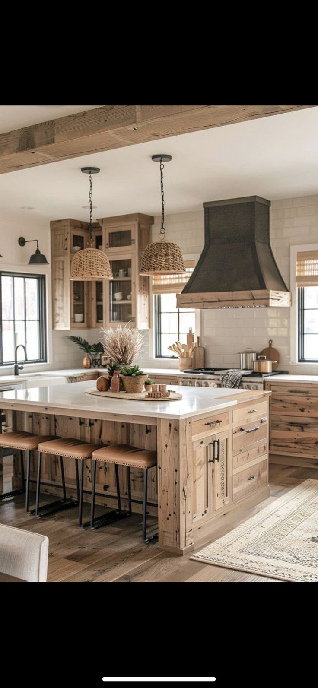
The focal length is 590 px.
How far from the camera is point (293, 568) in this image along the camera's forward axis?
11.2ft

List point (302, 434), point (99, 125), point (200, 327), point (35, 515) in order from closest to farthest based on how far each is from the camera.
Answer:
1. point (99, 125)
2. point (35, 515)
3. point (302, 434)
4. point (200, 327)

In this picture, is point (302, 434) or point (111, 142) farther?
point (302, 434)

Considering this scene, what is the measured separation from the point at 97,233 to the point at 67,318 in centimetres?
128

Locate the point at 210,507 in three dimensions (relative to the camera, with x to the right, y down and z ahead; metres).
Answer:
(0.35, 1.11, 4.00)

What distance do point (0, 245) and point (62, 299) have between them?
1.09m

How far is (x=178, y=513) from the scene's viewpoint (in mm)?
3676

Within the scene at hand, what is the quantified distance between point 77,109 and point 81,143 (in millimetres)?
214

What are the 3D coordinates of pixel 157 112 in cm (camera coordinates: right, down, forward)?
(-1, -115, 295)

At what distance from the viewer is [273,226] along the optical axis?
673 centimetres

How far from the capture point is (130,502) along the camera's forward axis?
4465 mm

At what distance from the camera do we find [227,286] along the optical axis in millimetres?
6355

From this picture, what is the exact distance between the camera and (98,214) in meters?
7.41

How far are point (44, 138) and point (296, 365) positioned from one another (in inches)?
162

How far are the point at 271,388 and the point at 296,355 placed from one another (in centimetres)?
74

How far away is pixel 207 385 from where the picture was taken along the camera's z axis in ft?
21.6

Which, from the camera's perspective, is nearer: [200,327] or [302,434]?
[302,434]

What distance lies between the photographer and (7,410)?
6.76 meters

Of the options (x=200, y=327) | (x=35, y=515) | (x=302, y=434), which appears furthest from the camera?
(x=200, y=327)

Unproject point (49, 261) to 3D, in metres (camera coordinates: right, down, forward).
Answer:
(-1.45, -1.09, 7.80)

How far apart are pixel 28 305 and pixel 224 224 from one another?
9.18 feet

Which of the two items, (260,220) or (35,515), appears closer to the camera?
(35,515)

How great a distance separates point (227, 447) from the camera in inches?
166
